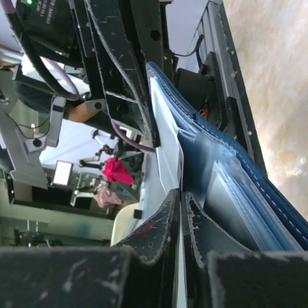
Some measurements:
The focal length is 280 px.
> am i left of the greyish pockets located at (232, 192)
yes
